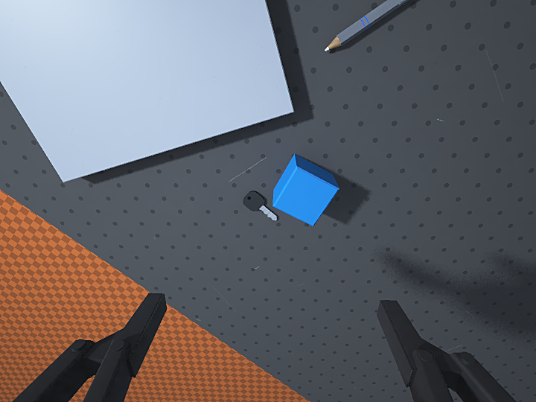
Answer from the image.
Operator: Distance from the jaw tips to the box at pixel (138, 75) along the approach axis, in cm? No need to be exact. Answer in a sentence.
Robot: Counting only the direction the gripper points, the box at pixel (138, 75) is ahead of the jaw tips by 16 cm.
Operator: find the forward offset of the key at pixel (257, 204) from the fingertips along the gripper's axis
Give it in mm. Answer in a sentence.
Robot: The fingertips would draw even with the key at pixel (257, 204) after a forward move of 172 mm.
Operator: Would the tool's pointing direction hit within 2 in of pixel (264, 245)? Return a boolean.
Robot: False
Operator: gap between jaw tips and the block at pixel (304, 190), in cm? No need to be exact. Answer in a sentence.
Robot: The Euclidean distance from the gripper fingertips to the block at pixel (304, 190) is 13 cm.
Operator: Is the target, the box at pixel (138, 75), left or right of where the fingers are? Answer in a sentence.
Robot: Relative to the gripper, the box at pixel (138, 75) is on the left.
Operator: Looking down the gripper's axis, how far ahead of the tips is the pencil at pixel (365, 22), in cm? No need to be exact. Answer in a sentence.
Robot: In the pointing direction, the distance still to close between the jaws and the pencil at pixel (365, 22) is 17 cm.
